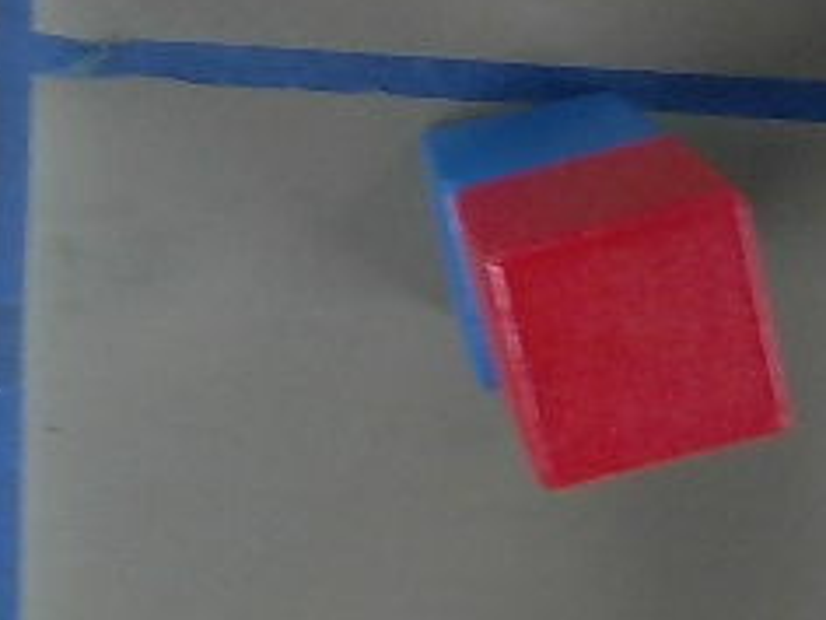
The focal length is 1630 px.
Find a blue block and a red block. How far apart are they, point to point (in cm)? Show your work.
Blue block: at (467, 152), depth ~ 36.4 cm
Red block: at (621, 288), depth ~ 30.5 cm
Offset across the image ~ 3.5 cm
Depth offset = 36.4 - 30.5 = 5.9 cm
Straight-line distance = sqrt(offset across the image**2 + depth offset**2) = sqrt(3.5**2 + 5.9**2) = 6.9 cm
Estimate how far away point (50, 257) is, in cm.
39.8
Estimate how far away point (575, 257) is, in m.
0.303
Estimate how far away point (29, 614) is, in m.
0.424
